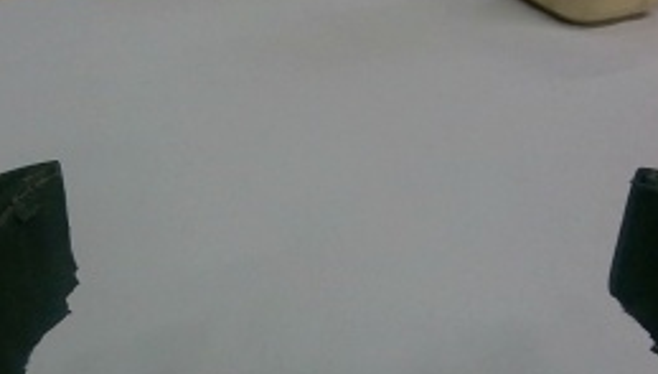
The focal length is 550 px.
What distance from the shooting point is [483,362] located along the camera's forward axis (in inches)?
6.86

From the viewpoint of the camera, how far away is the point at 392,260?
203 mm

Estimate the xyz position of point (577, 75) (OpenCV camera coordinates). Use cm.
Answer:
(13.6, -6.2, 31.1)

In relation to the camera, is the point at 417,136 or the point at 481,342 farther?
the point at 417,136

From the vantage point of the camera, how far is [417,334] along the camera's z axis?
7.10 inches

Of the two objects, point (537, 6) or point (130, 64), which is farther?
point (537, 6)

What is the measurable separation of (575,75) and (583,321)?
0.559 ft

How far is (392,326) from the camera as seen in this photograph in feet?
0.60

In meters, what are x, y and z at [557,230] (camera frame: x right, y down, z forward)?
(0.087, 0.016, 0.219)

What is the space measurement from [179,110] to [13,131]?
77mm

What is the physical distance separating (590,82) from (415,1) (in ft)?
0.43

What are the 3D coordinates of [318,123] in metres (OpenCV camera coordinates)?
(-0.005, -0.031, 0.265)

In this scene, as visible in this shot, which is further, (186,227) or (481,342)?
(186,227)

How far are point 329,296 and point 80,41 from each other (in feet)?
0.76

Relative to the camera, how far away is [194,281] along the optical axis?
0.623 feet

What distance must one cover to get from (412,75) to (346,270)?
0.14 m

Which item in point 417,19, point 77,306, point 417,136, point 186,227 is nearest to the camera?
point 77,306

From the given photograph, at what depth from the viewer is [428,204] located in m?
0.23

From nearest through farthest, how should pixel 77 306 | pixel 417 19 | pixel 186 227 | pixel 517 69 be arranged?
pixel 77 306, pixel 186 227, pixel 517 69, pixel 417 19

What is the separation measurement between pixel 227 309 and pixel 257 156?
81 mm

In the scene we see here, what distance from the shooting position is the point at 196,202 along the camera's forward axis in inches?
8.63

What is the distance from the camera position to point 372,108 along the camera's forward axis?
277 millimetres

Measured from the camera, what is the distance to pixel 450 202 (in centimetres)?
22.8
